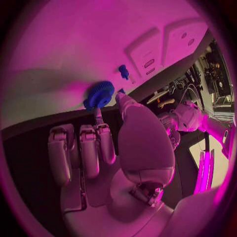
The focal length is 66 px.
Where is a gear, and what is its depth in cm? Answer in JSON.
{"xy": [101, 94], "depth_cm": 12.8}
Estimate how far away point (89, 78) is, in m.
0.093
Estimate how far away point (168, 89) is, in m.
1.097
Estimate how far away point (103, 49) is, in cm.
5.9
